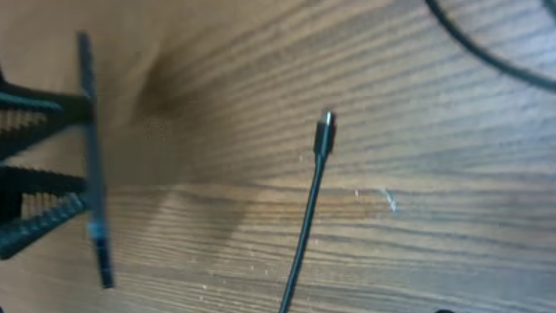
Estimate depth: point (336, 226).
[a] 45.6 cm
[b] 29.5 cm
b
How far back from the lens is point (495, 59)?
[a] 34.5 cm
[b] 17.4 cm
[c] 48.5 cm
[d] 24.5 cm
d
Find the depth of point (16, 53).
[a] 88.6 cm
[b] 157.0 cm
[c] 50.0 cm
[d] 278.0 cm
c
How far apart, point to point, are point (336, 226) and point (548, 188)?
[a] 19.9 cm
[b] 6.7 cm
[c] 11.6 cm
c
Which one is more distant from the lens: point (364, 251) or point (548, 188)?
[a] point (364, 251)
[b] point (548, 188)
a
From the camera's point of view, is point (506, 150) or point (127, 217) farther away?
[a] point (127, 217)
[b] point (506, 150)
a
